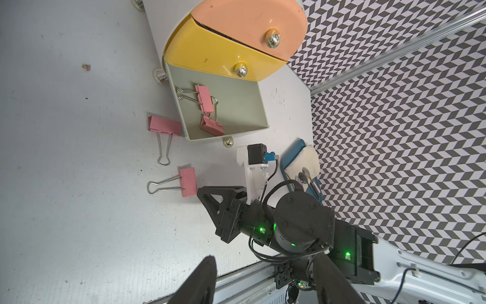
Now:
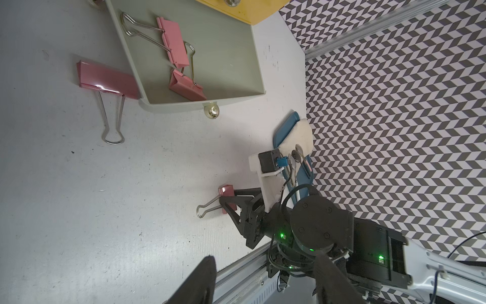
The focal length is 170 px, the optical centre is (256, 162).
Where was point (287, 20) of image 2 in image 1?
[292, 66]
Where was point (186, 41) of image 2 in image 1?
[212, 96]
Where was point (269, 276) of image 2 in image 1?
[277, 287]
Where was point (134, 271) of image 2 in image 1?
[170, 257]
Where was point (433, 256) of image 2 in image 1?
[406, 254]
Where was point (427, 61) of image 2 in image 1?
[420, 91]
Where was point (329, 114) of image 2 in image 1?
[335, 140]
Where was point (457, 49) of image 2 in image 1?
[446, 80]
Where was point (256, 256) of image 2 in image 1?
[265, 266]
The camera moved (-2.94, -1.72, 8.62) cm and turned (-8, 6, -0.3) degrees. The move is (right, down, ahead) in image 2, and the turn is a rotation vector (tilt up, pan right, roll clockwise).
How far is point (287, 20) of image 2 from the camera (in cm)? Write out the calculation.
In image 1: (292, 66)
Lens distortion: small, but non-square pixels can throw off triangulation
Depth by eye ≈ 64.1 cm
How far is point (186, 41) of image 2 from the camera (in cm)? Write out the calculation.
In image 1: (212, 96)
Lens distortion: small, but non-square pixels can throw off triangulation
Depth by eye ≈ 25.8 cm
